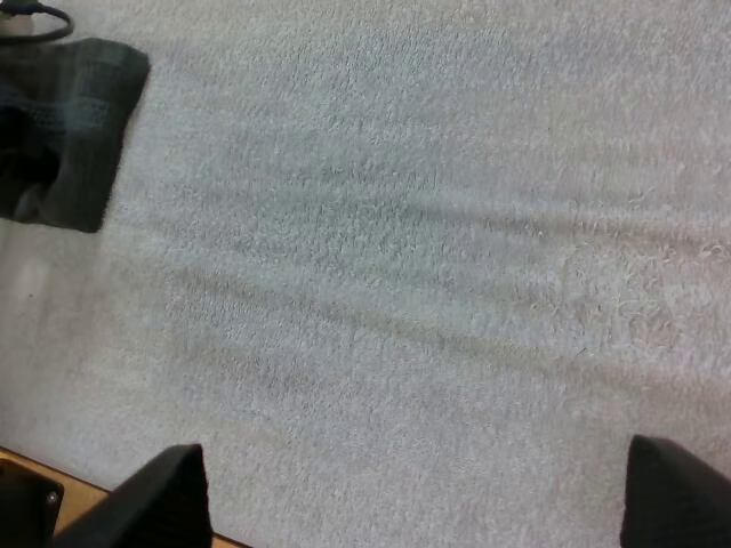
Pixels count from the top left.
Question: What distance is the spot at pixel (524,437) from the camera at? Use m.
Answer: Looks like 0.35 m.

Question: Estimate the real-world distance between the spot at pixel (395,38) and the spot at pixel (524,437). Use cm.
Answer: That's roughly 26 cm.

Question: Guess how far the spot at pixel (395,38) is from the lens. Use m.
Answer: 0.44 m from the camera.

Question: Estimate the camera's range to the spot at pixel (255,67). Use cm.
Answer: It's roughly 49 cm from the lens.

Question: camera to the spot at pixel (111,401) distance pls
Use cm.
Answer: Close to 50 cm.

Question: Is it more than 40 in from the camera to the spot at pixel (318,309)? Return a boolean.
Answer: False

